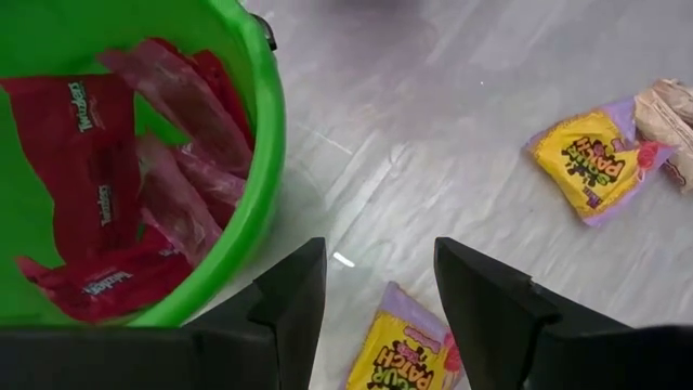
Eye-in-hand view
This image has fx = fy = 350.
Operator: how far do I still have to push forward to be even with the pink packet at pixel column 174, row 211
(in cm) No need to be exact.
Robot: 11 cm
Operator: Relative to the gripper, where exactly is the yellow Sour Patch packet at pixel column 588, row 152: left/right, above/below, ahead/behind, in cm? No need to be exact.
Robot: right: 16 cm / up: 0 cm / forward: 15 cm
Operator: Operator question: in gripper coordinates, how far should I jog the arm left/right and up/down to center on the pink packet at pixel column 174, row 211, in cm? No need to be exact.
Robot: left: 12 cm / down: 3 cm
